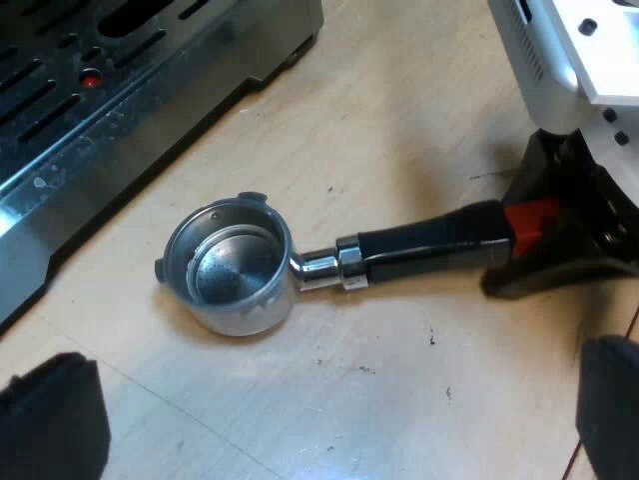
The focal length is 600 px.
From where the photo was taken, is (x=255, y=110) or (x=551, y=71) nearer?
(x=551, y=71)

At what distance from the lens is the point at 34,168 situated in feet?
0.876

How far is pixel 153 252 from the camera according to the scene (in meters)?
0.316

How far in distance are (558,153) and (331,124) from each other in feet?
0.501

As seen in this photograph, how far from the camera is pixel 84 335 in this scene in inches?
11.35

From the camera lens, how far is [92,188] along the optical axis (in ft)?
0.940

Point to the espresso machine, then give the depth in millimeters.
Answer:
(120, 90), 296 millimeters

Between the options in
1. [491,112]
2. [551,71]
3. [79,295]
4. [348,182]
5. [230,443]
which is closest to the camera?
[551,71]

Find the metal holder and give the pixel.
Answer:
(339, 262)

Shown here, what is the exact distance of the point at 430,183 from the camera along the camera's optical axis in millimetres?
361

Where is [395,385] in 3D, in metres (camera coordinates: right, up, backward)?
(0.033, -0.063, -0.292)

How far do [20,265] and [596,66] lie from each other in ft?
0.782

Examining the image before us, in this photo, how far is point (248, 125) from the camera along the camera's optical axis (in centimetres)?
36.9

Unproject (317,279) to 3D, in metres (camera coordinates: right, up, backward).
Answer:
(-0.005, -0.012, -0.288)

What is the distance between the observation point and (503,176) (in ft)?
1.213

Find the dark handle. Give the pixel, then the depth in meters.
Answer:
(429,250), 0.279 meters

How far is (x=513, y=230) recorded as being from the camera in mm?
275

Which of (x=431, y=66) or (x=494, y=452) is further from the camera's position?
(x=431, y=66)

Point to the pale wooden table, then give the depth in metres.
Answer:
(399,100), 0.395 metres

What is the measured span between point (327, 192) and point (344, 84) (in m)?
0.090

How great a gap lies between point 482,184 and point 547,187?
3.38 inches
